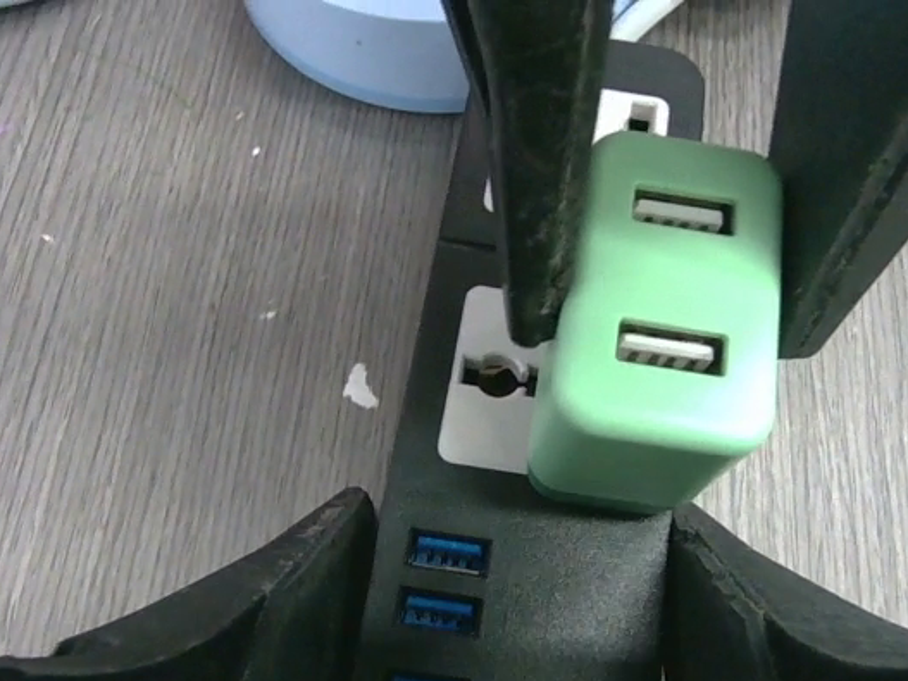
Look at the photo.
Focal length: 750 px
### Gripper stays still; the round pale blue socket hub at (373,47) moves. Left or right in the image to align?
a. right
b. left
a. right

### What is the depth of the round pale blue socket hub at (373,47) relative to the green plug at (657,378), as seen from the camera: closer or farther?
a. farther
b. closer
a. farther

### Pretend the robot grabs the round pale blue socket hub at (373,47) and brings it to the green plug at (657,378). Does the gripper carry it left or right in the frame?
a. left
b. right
b. right

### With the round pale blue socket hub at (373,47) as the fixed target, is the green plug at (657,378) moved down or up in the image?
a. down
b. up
b. up

